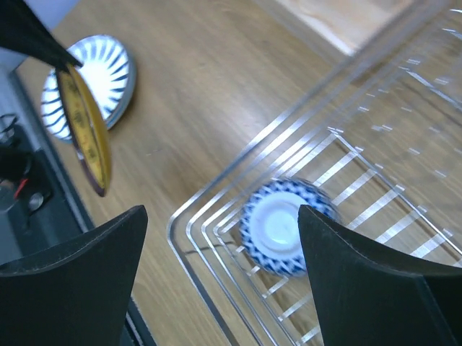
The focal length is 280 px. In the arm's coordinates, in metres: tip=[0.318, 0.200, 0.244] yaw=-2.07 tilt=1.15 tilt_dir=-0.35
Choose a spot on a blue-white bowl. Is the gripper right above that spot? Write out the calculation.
Blue-white bowl: pixel (270, 236)
Where the gripper would land: (273, 229)
Offset right in the picture ≈ -0.003 m
Offset up in the picture ≈ -0.006 m
Picture right, in the arm's axes = (cos(yaw), sin(yaw)) = (cos(-2.07), sin(-2.07)) = (-0.479, -0.878)
Picture up, in the arm's axes = (-sin(yaw), cos(yaw)) = (0.878, -0.479)
Move = offset right · picture right + offset up · picture up = -0.003 · (-0.479, -0.878) + (-0.006) · (0.878, -0.479) = (-0.004, 0.006) m
New position = tip + move = (0.318, 0.200) + (-0.004, 0.006) = (0.314, 0.206) m
Distance to move = √((-0.004)² + 0.006²) = 0.007 m
Lined up (within 0.02 m)? 0.007 < 0.02, so yes
